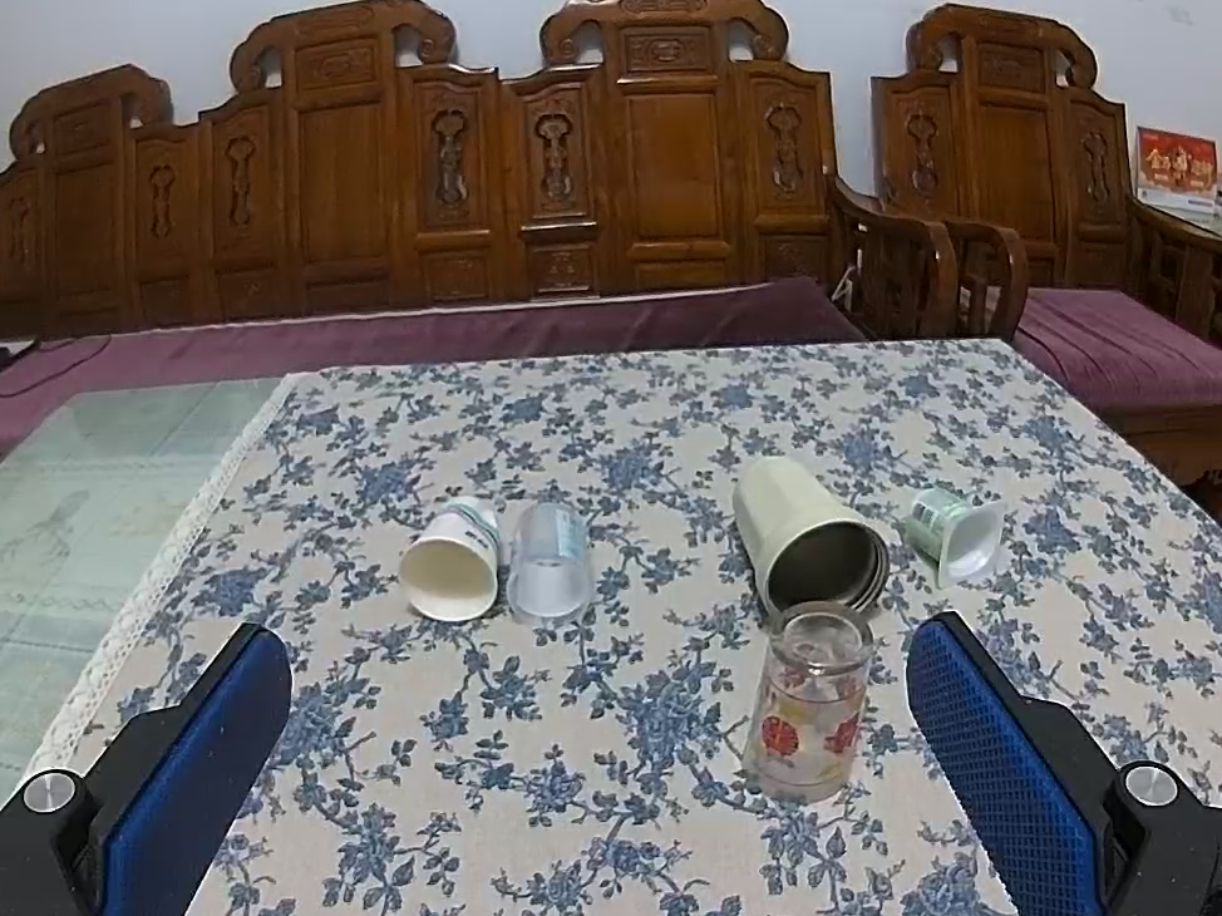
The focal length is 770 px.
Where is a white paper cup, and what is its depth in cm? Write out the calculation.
Location: (452, 561)
Edges: (400, 559), (498, 559)
Size in pixels = 498 - 400 = 98 px
Physical size: about 7.0 cm
Distance = focal length * physical size / size in pixels = 770 * 7.0 / 98 = 55.0 cm
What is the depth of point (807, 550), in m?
0.53
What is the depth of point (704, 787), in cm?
39.8
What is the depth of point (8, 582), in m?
0.56
